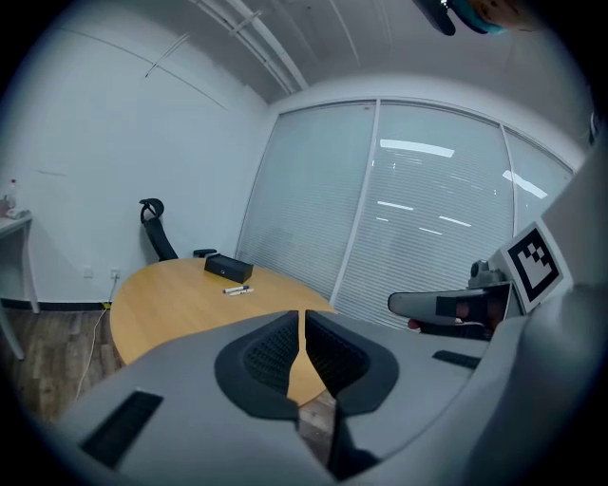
What's the distance to the spot at column 290, row 221 from the camera position? A rough figure will do. 51 in
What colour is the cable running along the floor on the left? The cable on the floor is yellowish.
Checking: how far is the black box at column 228, row 266 from the spot at column 403, row 136? A rough figure will do. 63 in
Camera distance of the black box at column 228, row 266? A rough figure will do. 31 in
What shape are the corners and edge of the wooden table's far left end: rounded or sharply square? The far left end of the table is rounded.
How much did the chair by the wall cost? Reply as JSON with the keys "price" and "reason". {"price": null, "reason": "The photo doesn't show what the chair cost, so I can't tell."}
